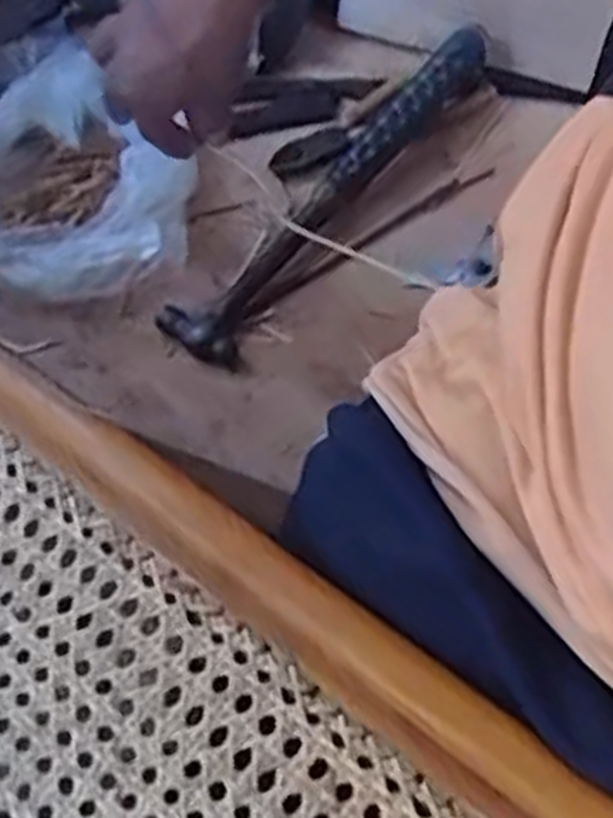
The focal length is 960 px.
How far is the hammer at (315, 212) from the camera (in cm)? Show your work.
Edge pixels: (486, 48), (186, 350)
Real size across the view ≈ 27.4 cm
Size in pixels = √((486 - 186)² + (350 - 48)²) = 426 px
Distance = focal length × real size / size in pixels = 960 × 27.4 / 426 = 61.7 cm
